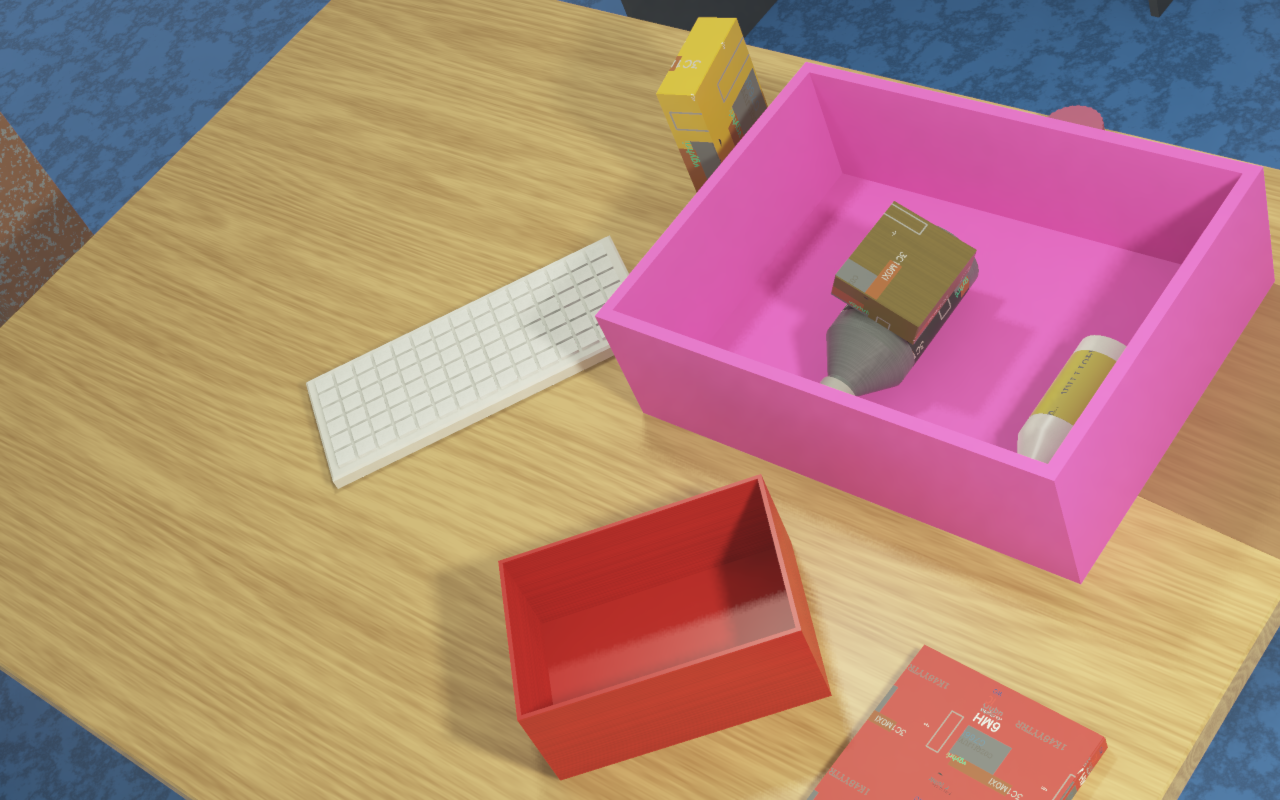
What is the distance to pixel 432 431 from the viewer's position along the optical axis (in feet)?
5.12

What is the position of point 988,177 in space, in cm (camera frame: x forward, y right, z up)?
(149.5, 28.1, 17.9)

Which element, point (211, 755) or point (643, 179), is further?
point (643, 179)

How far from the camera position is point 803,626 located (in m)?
1.25

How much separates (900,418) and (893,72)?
1.71m

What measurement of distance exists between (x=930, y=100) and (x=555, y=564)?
47.3cm

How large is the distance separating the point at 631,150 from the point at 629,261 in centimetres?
14.7

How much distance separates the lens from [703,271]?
1.50 metres

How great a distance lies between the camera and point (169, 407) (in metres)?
1.71

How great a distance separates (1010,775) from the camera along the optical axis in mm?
1191

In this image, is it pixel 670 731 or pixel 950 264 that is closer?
pixel 670 731

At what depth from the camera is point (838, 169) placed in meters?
1.61

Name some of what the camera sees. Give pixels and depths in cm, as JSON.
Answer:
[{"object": "keyboard", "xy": [466, 364], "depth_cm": 159.9}]

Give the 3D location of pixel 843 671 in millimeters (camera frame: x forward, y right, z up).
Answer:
(1297, 142, -190)

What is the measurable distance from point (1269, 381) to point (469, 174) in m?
0.79

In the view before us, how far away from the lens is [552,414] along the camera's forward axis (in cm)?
154.8

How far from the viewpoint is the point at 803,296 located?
153.8 centimetres

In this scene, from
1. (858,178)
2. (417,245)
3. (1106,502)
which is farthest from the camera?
(417,245)
